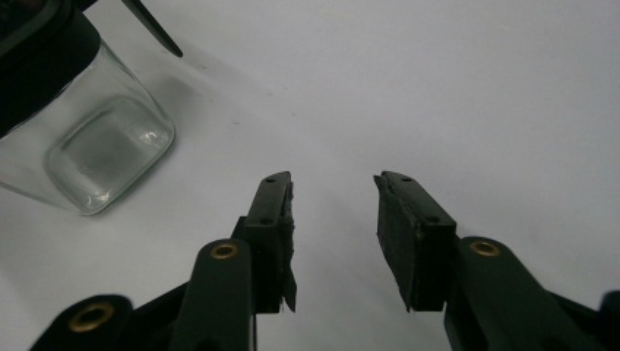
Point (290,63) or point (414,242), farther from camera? Point (290,63).
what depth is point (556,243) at 13.8 cm.
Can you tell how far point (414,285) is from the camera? 7.3 cm.
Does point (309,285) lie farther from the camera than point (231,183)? No.
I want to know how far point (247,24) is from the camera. 22.2 cm.
